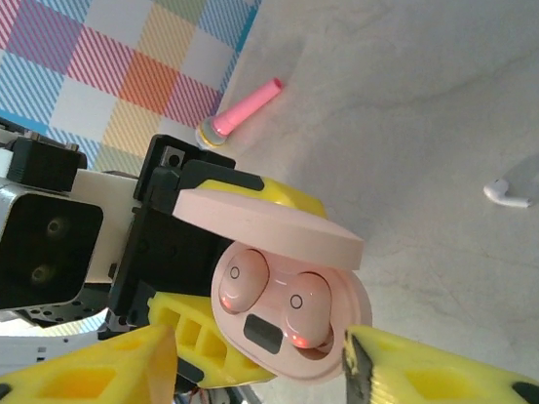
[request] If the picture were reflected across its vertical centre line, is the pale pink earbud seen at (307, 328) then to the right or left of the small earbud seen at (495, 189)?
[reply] right
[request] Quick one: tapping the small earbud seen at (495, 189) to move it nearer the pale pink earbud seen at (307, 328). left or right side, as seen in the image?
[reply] right
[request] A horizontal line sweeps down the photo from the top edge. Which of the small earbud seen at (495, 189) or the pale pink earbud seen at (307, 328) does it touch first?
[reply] the small earbud
